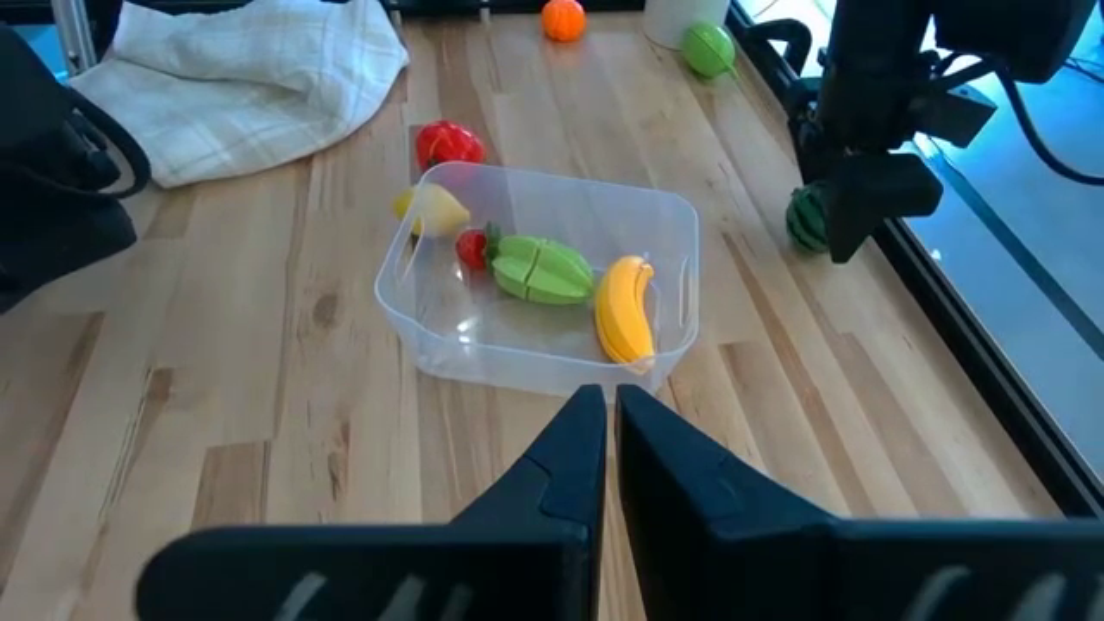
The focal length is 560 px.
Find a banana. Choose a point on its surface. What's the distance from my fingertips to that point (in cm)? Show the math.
Where the fingertips would meet: pixel (613, 409), depth ≈ 10.9 cm
Banana: pixel (621, 307), depth ≈ 40.1 cm
Forward = object depth - fingertip depth = 40.1 - 10.9 = 29.2 cm
Right of the fingertips ≈ 3.5 cm
Down from the fingertips ≈ -2.2 cm
Distance = √(forward² + right² + down²) = √(29.2² + 3.5² + (-2.2)²) = 29.5 cm
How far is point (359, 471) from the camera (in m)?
0.35
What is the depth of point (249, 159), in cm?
49.5
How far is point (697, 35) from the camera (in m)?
0.66
